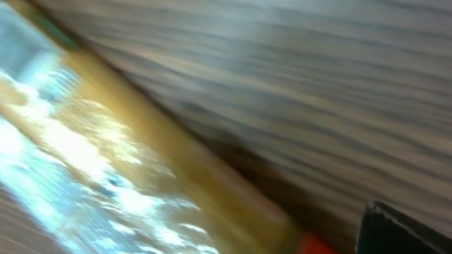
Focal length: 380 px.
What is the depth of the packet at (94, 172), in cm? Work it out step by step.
Physical span ≈ 7.8 cm
Edges: (46, 230), (152, 104)
Apparent span = √((152 - 46)² + (230 - 104)²) = 165 px
Distance from the camera = focal length · physical span / apparent span = 380 · 7.8 / 165 = 18.0 cm
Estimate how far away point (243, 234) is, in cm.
15.9
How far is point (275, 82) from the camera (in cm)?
17.8
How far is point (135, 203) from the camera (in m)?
0.165
